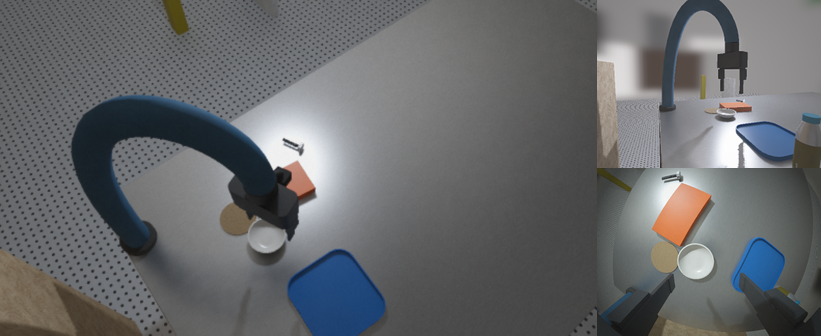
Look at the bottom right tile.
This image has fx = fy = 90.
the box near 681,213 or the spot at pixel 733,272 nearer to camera the box near 681,213
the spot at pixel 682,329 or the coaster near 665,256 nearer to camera the coaster near 665,256
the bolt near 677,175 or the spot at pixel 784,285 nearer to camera the bolt near 677,175
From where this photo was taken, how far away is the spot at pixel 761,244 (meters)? 0.247 m
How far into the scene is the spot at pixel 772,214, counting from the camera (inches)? 9.4 in
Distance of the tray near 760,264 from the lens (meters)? 0.255 m
